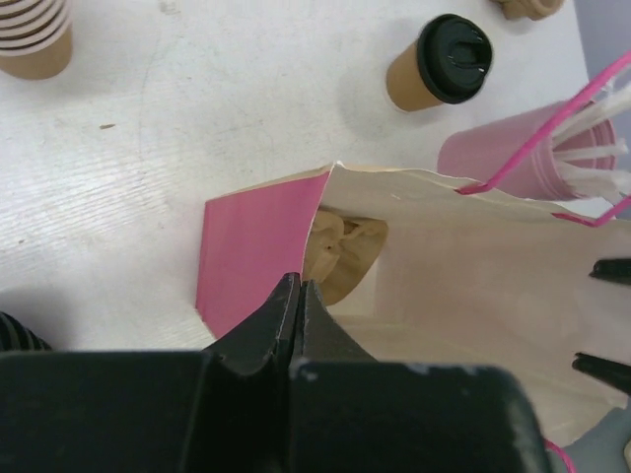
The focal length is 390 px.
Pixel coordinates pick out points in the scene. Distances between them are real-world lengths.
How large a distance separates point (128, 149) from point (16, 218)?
10.9 centimetres

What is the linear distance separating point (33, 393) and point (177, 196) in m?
0.367

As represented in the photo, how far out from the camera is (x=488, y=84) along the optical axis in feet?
1.766

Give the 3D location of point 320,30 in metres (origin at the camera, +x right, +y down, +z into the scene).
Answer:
(0.008, -0.238, 0.434)

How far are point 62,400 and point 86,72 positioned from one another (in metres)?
0.397

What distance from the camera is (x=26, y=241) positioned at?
1.077ft

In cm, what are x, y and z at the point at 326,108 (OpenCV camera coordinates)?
(1.5, -15.0, 43.9)

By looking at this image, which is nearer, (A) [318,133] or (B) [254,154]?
(B) [254,154]

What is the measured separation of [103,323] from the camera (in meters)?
0.353

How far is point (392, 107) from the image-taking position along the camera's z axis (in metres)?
0.474

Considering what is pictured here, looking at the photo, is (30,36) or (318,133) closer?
(30,36)

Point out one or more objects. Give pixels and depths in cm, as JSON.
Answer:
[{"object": "takeout coffee", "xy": [449, 64], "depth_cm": 37.8}]

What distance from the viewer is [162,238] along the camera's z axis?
1.221 ft

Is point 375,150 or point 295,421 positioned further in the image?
point 375,150

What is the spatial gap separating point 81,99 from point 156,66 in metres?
0.074

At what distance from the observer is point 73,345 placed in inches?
13.55

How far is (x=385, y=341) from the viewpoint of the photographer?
38.6cm

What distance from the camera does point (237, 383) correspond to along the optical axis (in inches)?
1.69
